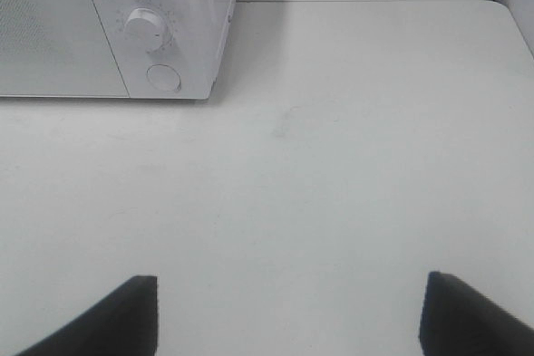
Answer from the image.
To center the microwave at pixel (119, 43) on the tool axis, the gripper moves 16.9 centimetres to the left and 4.4 centimetres up.
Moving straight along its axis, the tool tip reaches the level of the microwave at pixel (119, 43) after 39.6 centimetres.
